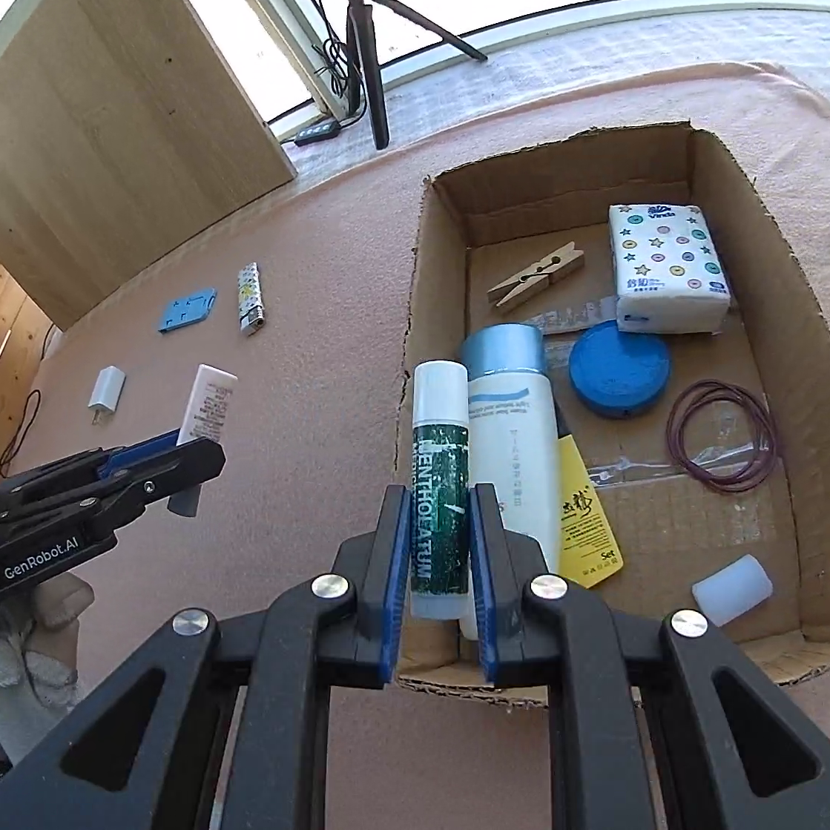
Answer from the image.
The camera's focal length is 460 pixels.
- Which direction, right or left, should a viewer glance to move from the small white cap at (733, 590) over to the clothespin in this picture?
- left
- Someone sees this photo directly on a screen. Which half, right or left, should they look at to find the blue lid?
- right
- Which of the white charger plug or the tissue pack does not have the other one to its right, from the camera's view?
- the tissue pack
- If this picture were rotated 180 degrees, would the tissue pack end up to the left or right of the white charger plug?
- left
- In which direction, right or left, would the wooden board at (110, 119) travel across the frame if it were brought toward the middle?
- right
